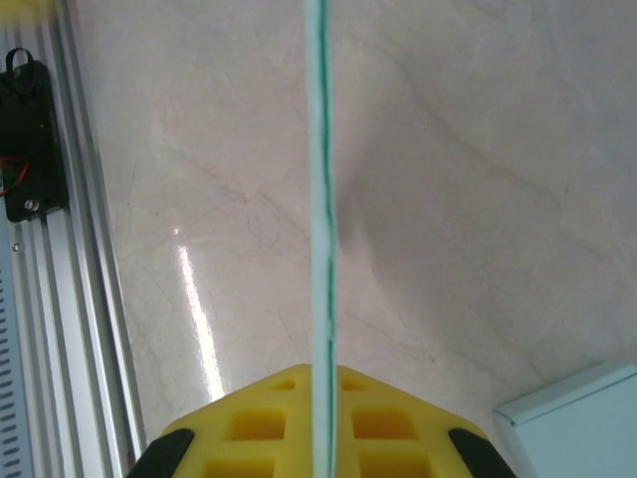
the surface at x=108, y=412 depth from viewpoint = 37.9 centimeters
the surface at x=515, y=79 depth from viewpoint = 39.0 centimeters
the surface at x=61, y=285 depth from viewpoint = 41.6 centimeters
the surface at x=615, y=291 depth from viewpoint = 33.7 centimeters
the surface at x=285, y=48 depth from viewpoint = 43.8 centimeters
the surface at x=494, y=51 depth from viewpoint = 40.0 centimeters
